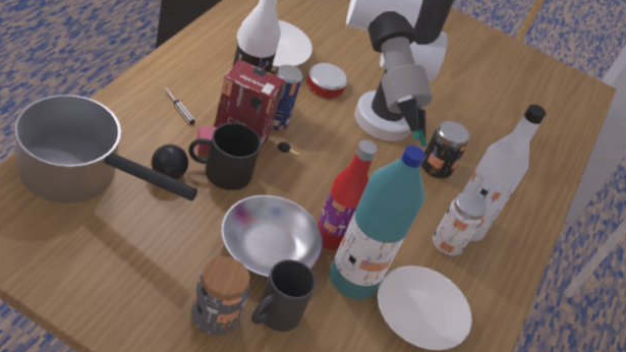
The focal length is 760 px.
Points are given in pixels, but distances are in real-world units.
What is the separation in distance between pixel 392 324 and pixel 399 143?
1.507ft

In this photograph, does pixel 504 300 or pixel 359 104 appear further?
pixel 359 104

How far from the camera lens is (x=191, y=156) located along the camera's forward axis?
1.374 m

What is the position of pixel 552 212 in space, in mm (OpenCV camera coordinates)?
(481, 73, 1563)

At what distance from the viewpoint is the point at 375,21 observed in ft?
4.069

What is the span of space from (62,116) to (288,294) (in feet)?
1.680

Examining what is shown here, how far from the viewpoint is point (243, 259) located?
1273 mm

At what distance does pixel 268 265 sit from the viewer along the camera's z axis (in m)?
1.288

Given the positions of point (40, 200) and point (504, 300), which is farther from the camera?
point (504, 300)

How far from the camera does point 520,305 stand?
137.3 centimetres

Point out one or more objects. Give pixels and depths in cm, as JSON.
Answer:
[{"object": "box", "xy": [249, 99], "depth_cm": 137.4}, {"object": "jar", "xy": [445, 150], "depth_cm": 148.7}, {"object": "can", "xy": [286, 95], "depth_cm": 145.3}, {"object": "mug", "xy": [281, 305], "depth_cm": 116.2}]

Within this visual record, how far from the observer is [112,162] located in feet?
4.069

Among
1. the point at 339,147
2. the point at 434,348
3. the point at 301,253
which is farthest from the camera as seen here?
the point at 339,147

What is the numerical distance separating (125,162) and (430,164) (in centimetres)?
61.1

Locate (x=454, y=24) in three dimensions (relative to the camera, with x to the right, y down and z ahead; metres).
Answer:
(0.360, -0.385, 1.959)

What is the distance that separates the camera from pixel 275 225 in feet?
4.434

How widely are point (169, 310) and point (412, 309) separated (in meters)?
0.408

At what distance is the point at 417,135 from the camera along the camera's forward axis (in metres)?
1.183
